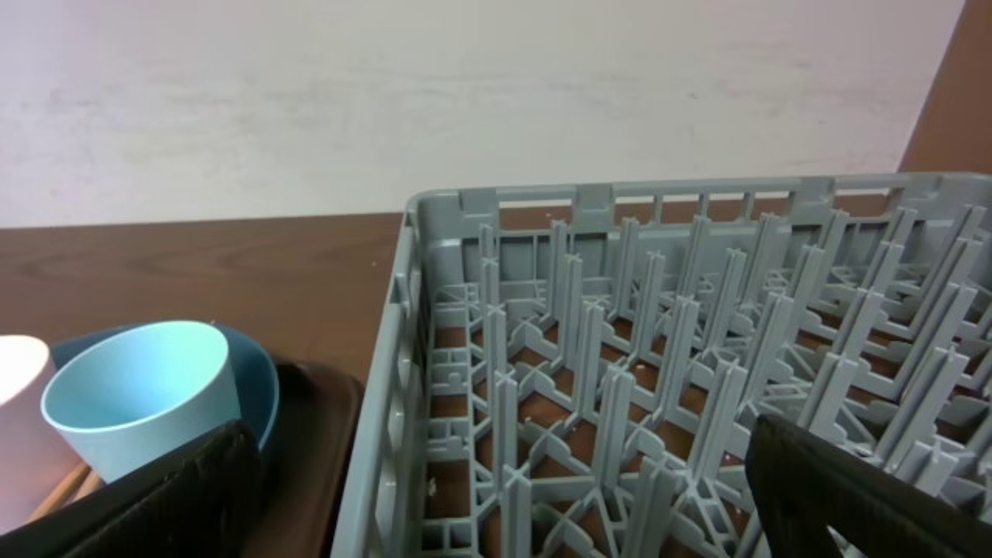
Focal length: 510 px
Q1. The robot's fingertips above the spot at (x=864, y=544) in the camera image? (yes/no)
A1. yes

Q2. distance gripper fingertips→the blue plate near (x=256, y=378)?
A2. 251 mm

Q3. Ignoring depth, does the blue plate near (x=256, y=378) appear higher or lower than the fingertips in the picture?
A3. higher

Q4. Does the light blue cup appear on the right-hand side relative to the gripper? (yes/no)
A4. no

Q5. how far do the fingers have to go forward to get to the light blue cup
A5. 145 mm

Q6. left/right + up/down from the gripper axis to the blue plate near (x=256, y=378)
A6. left 142 mm, down 110 mm

